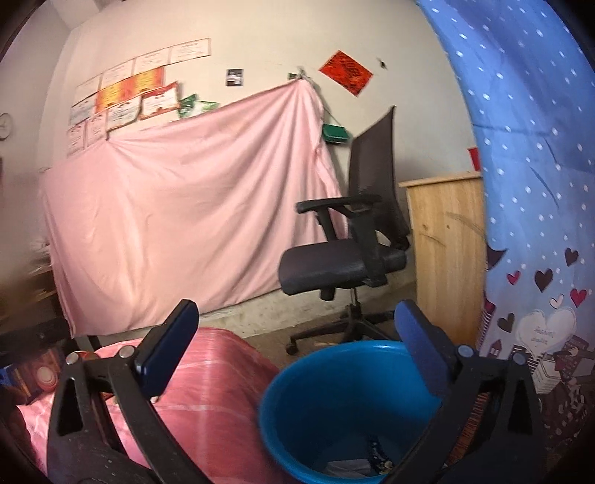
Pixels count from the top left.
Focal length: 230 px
**Give the depth of the spot at (185, 376) relative to the camera. In cm, please. Round it. Spell it out.**
Twenty-six centimetres

**I want to know how far the blue bin near (335, 391) is from the camera. In cm, please. Round it. Spell it out.**
Thirty-three centimetres

**distance from the blue bin near (335, 391) to the spot at (415, 204), in cm? Round it. Spell it out.**
Fifty-five centimetres

**Let me know the depth of the spot at (290, 395). In cm, please. Round it. Spell it out.**
Twenty-nine centimetres

